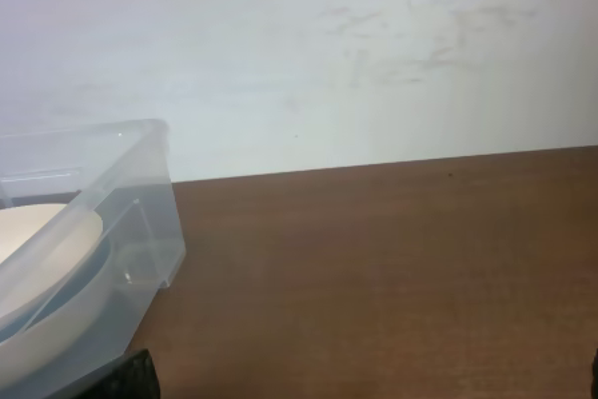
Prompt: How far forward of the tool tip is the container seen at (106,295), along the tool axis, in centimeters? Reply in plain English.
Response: The container seen at (106,295) lies ahead of the gripper tips, along the gripper axis, by 18.6 cm.

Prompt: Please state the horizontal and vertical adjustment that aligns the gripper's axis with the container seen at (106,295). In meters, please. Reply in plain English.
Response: Aligning the claw with the container seen at (106,295) in the gripper's own frame takes 0.189 m to the left and 0.113 m down.

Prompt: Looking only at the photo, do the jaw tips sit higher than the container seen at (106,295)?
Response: No.

